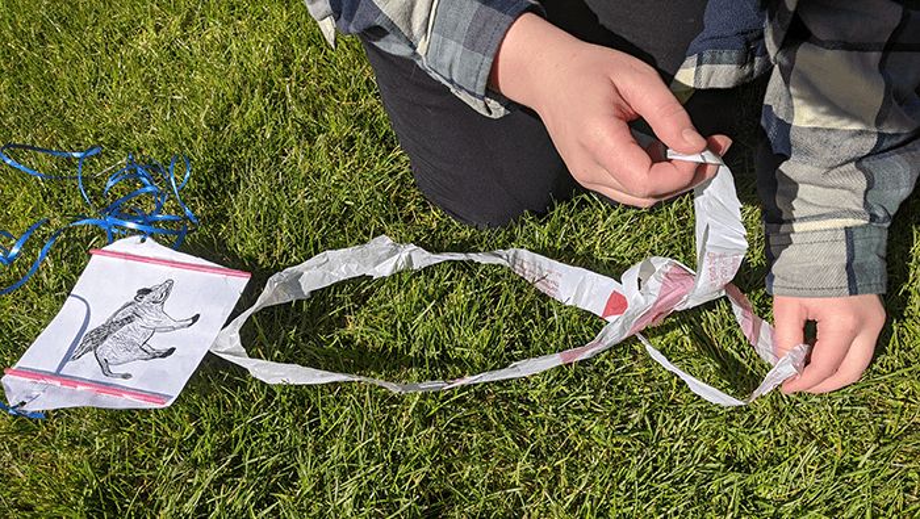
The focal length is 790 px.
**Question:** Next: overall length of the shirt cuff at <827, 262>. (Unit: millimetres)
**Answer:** I'd guess 88 millimeters.

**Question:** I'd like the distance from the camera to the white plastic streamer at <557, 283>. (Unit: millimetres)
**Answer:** Somewhere near 689 millimeters.

